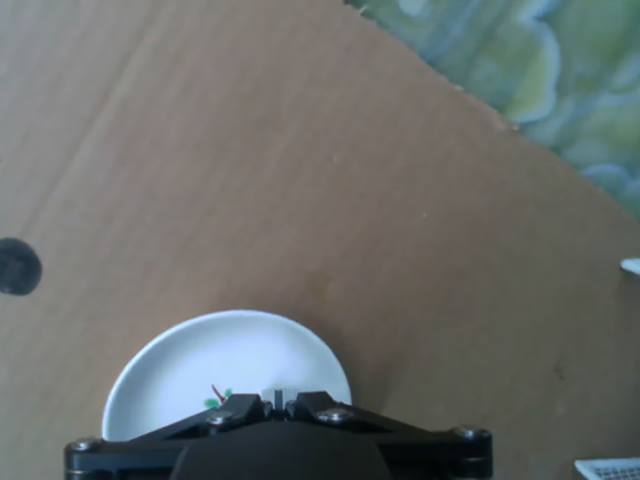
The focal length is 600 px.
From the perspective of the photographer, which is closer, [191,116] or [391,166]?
[191,116]

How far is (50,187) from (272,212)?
3.33 inches

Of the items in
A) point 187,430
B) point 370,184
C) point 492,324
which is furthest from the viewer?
point 492,324

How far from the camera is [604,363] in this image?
1.019ft

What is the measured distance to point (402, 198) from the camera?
0.259 metres

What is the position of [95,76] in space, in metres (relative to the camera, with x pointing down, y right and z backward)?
(-0.059, -0.081, -0.214)

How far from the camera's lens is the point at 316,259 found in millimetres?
254

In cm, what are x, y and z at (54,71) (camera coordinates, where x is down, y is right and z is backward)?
(-6.0, -9.4, -21.0)

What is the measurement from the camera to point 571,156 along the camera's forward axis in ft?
0.934

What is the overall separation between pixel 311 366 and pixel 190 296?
5.8cm

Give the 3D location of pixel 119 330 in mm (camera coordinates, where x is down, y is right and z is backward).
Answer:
(36, -80, -238)

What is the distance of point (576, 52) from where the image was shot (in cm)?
27.3

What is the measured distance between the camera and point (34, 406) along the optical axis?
0.236m

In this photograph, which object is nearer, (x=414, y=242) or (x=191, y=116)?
(x=191, y=116)

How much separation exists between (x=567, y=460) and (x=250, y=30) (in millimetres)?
264

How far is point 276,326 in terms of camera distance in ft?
0.786

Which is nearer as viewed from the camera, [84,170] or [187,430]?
[187,430]

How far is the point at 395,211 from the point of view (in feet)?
0.851

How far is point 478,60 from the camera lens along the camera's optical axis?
26.1cm

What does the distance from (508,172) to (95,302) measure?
0.603 ft

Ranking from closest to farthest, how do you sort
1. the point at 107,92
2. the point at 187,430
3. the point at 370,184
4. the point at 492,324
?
1. the point at 187,430
2. the point at 107,92
3. the point at 370,184
4. the point at 492,324

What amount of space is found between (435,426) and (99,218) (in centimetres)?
18.2

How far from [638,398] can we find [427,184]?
170mm
